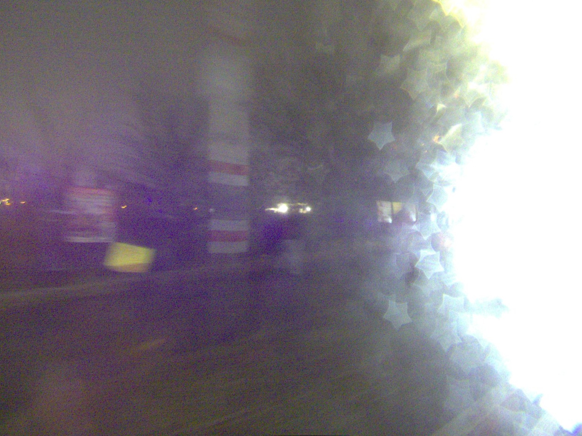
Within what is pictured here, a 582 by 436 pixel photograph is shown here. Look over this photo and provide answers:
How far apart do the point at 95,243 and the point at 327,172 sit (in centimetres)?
799

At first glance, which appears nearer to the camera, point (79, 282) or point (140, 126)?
point (79, 282)

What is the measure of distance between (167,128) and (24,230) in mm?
3695

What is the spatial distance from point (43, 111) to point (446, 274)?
10.4 meters

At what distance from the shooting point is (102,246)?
10596mm

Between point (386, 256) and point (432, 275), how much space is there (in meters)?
3.19

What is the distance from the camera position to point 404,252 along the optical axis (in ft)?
40.2

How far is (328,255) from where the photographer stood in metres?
10.8

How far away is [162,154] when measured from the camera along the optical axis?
986 centimetres

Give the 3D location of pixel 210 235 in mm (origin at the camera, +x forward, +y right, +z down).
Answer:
(10135, -2192, 463)

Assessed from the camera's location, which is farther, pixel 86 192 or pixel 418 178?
pixel 418 178

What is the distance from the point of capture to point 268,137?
14.7 m

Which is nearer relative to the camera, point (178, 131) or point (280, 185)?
point (178, 131)

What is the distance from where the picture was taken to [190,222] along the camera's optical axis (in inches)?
386

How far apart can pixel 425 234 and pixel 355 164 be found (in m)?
6.35

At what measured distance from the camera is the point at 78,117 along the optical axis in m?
10.5

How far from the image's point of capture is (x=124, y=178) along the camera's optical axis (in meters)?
9.68

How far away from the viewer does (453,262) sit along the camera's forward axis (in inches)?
408

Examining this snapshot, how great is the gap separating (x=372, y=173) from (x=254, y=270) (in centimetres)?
887

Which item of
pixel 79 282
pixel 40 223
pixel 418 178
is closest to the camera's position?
pixel 79 282

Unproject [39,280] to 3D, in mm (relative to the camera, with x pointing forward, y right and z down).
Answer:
(7212, -4820, 1156)

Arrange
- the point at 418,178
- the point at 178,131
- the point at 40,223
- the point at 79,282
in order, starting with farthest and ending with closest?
1. the point at 418,178
2. the point at 178,131
3. the point at 40,223
4. the point at 79,282

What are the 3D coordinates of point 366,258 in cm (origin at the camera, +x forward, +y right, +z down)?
(1068, 228, 117)
